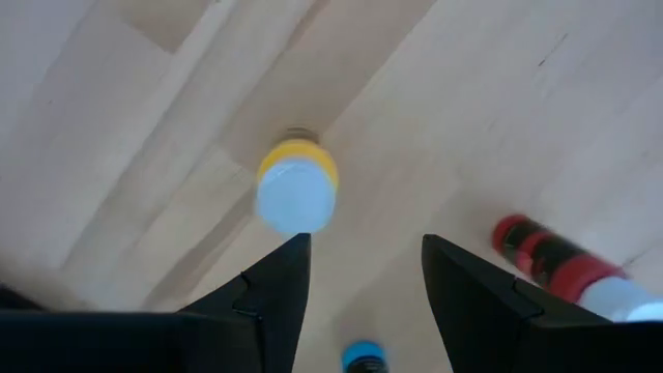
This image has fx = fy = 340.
In the pointing direction, the distance still to close between the jaws and the red-and-black bottle at column 555, row 260 is 6.3 centimetres.
You point straight at the red-and-black bottle at column 555, row 260 after moving 11.2 centimetres to the right and 4.4 centimetres down.
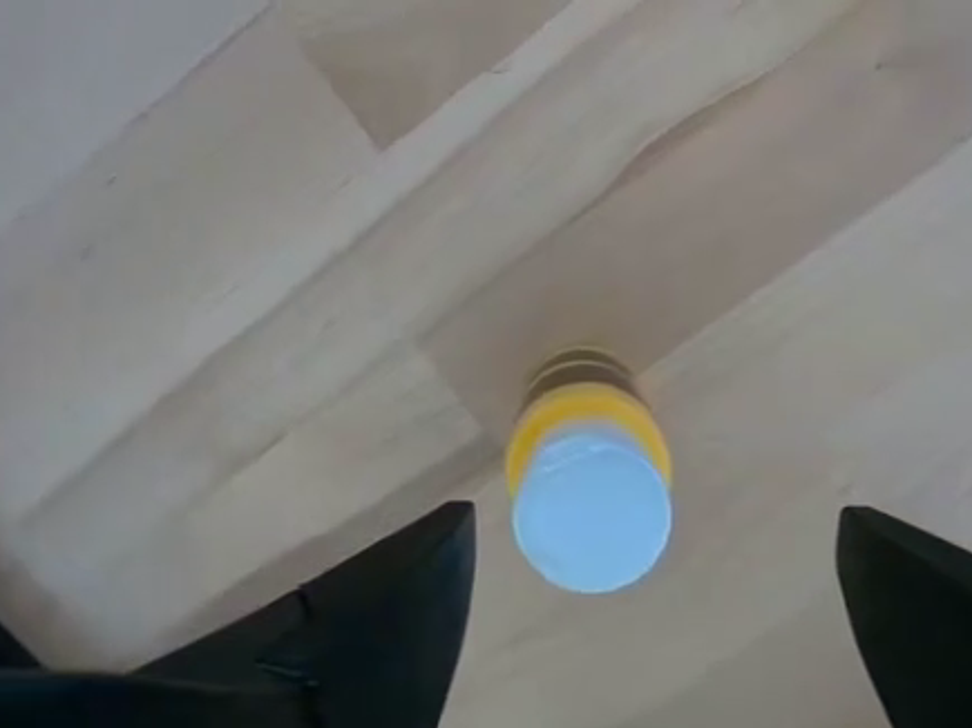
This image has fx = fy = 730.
In the pointing direction, the distance still to close between the jaws and the white cap at column 591, row 496 is 1.3 centimetres.
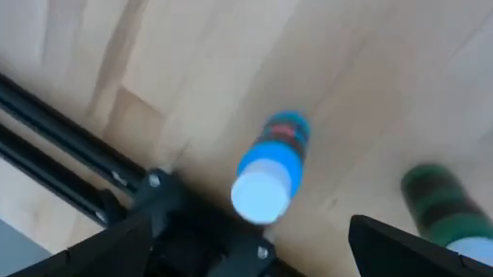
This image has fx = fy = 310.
In the pointing direction, the distance still to close between the jaws and the blue bottle at column 270, row 169 is 4.4 centimetres.
